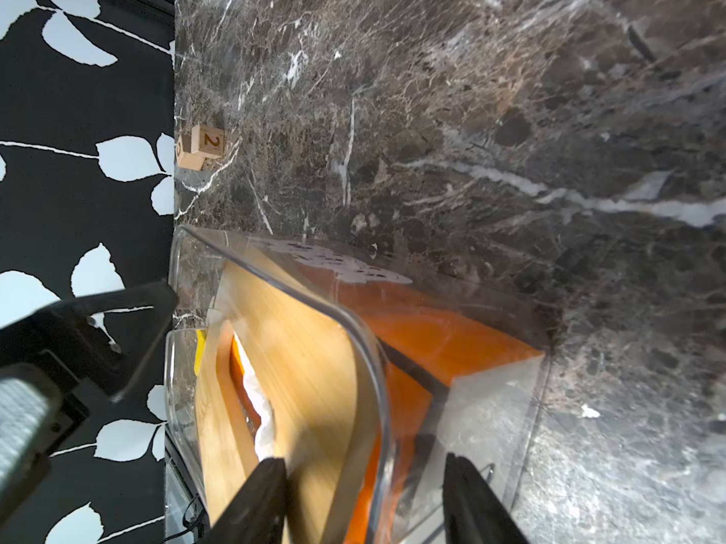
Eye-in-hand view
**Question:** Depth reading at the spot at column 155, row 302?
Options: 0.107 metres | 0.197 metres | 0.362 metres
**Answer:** 0.197 metres

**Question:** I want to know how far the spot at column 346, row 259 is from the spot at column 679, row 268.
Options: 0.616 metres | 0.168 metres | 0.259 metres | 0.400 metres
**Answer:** 0.168 metres

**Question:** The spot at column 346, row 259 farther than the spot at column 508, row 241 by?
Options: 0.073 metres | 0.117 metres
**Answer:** 0.073 metres

